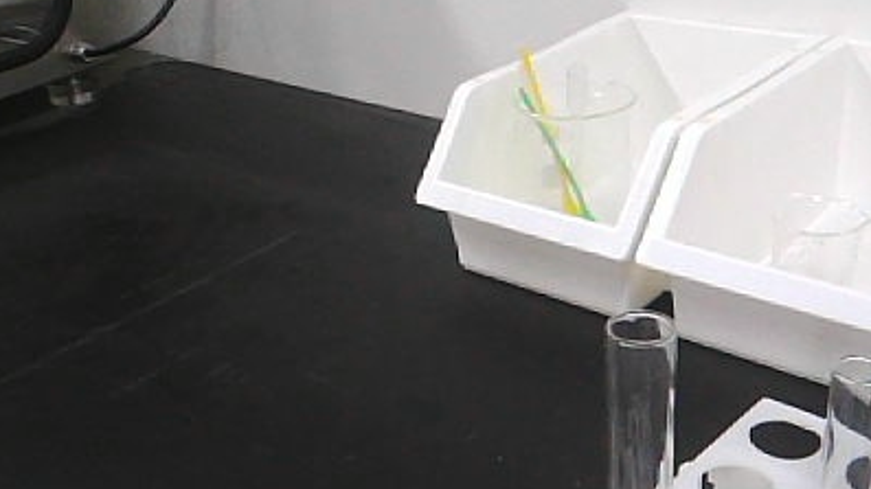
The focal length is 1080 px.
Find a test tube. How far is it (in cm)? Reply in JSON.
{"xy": [639, 338], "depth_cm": 28.5}
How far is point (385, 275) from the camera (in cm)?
74.5
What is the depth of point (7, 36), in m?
0.996
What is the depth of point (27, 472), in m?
0.569
